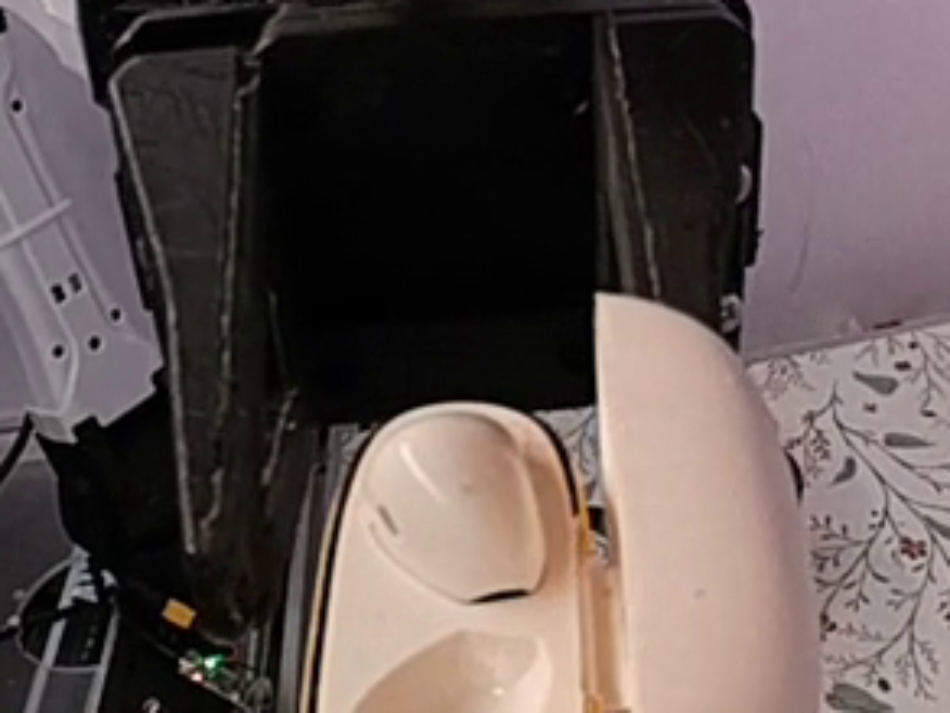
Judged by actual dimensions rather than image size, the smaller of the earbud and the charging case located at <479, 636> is the earbud.
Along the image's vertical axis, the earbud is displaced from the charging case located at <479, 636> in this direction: up.
